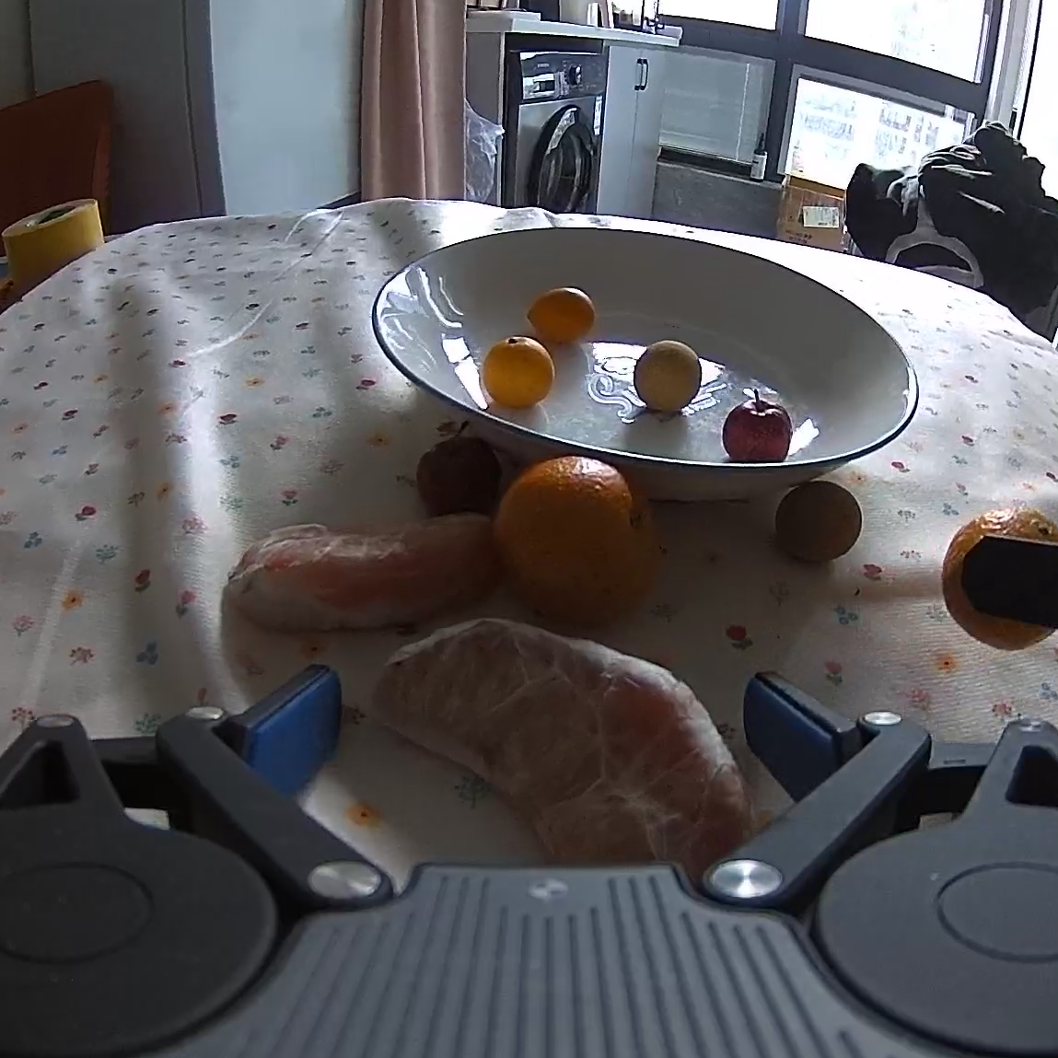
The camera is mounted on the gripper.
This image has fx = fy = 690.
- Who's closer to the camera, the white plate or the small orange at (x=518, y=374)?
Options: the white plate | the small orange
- the small orange
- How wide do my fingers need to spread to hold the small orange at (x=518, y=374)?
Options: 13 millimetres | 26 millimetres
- 26 millimetres
